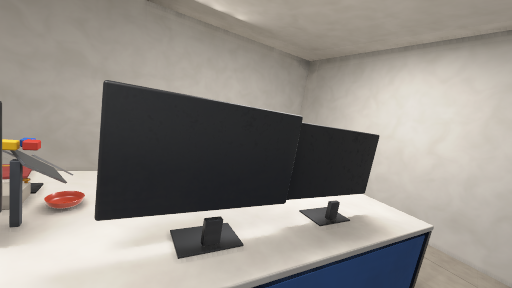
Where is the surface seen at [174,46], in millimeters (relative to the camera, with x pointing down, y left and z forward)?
(-1827, 1527, 4061)

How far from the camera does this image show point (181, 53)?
13.599 feet

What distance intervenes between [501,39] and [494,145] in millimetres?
1359

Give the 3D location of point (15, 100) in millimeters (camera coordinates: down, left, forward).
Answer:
(-639, 3533, 3184)

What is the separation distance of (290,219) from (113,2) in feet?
13.96

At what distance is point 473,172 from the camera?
2905mm

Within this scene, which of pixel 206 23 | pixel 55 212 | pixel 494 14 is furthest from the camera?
pixel 206 23

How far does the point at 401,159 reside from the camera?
12.035 ft

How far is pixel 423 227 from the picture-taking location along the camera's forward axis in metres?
1.94

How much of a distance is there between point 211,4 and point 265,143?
10.442ft

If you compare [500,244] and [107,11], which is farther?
[107,11]

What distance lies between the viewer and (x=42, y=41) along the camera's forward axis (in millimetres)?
3192

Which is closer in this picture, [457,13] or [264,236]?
[264,236]

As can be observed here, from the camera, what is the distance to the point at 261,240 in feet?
4.32

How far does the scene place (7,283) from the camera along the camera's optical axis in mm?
783

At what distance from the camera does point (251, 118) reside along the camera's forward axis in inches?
46.89

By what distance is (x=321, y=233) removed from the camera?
4.994 feet

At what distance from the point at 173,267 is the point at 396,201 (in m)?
3.89

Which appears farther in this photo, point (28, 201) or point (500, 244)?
point (500, 244)

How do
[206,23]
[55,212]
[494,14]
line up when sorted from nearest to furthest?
[55,212], [494,14], [206,23]

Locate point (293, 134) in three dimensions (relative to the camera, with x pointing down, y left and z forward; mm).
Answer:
(-60, -236, 1364)

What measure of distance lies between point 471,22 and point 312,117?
317.6 cm

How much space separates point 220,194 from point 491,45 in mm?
3999
